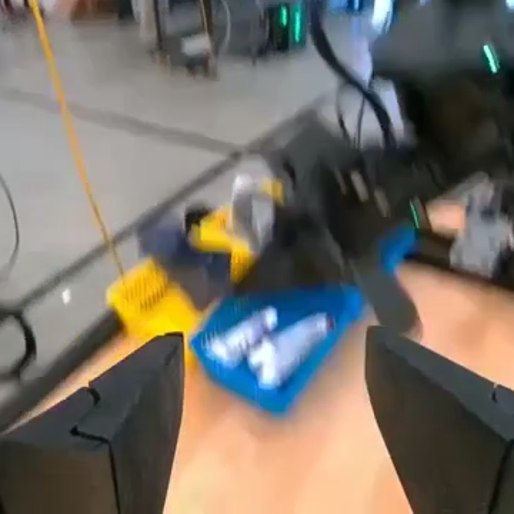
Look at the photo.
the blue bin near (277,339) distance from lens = 0.480m
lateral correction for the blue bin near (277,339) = Right
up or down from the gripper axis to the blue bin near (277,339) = Down
